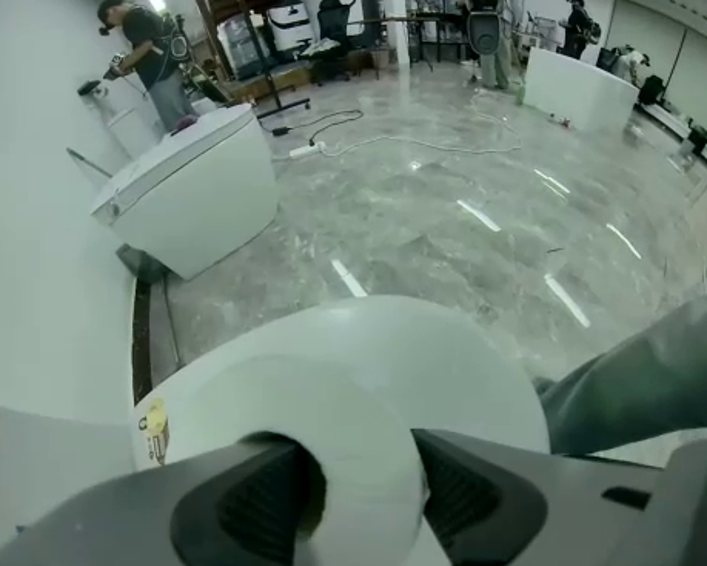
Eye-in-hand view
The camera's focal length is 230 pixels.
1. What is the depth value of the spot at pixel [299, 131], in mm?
1623 mm
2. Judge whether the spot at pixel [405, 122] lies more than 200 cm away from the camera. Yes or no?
no
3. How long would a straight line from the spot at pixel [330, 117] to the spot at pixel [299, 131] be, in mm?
287 mm
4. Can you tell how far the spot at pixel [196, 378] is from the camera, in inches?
8.4 in
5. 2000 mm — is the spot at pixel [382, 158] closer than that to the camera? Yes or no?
yes
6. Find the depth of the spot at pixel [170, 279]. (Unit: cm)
95.9 cm
